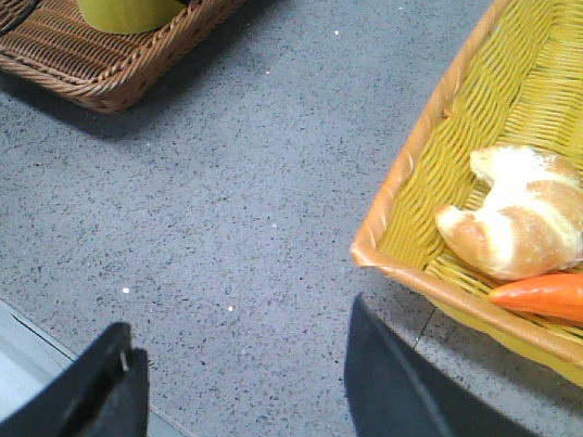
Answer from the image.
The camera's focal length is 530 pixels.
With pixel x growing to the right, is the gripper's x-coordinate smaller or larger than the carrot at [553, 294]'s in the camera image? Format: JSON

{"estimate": "smaller"}

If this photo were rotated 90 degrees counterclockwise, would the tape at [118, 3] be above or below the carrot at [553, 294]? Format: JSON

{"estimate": "below"}

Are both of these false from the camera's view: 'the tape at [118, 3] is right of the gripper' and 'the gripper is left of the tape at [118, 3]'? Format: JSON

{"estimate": "yes"}

